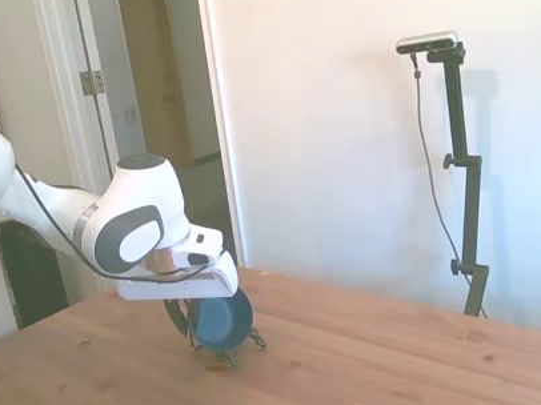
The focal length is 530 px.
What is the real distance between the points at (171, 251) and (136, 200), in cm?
10.9
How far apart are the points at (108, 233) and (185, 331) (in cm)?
30.6
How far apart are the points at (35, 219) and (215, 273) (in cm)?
27.4
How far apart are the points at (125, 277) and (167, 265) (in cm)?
9.7
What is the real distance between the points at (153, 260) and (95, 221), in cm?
13.5
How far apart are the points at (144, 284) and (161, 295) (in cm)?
3.4
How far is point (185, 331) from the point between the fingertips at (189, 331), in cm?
1.6
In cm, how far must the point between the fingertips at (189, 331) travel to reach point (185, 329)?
1.6
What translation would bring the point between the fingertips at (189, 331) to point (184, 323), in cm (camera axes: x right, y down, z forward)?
-0.7, -1.9, -1.9
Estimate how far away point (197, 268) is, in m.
0.807
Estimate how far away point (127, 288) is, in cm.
85.9
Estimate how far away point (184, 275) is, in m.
0.834
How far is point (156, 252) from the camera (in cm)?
77.8
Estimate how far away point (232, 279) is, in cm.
83.0
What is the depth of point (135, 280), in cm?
84.9
